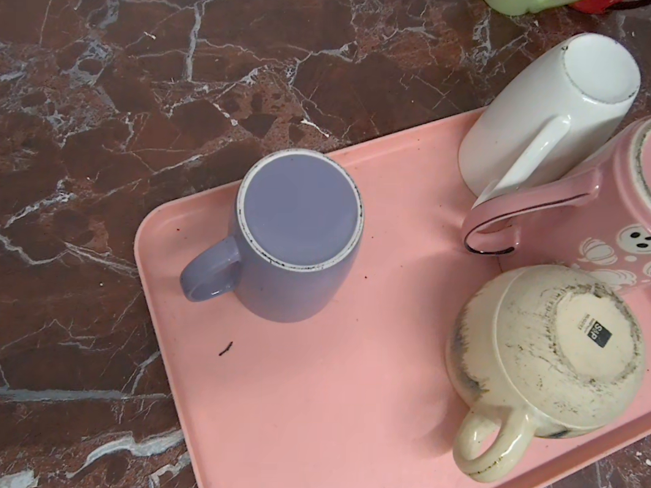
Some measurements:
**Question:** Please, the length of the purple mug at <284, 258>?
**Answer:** Roughly 10.7cm

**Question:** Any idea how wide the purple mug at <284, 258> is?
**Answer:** Roughly 7.3cm

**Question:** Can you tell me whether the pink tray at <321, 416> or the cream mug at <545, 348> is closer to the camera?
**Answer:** The cream mug

